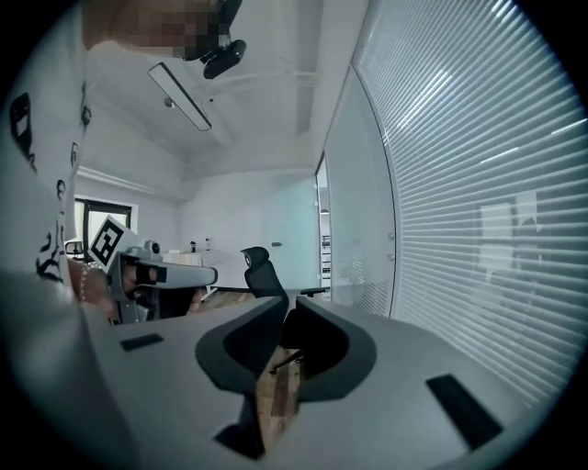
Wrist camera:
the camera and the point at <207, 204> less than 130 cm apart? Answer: no
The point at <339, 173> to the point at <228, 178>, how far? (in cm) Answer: 249.0
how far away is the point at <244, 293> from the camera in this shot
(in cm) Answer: 271.8
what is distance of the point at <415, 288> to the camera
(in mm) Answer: 427
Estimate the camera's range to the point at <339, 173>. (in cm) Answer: 130.6
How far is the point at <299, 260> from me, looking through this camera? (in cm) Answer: 266.3
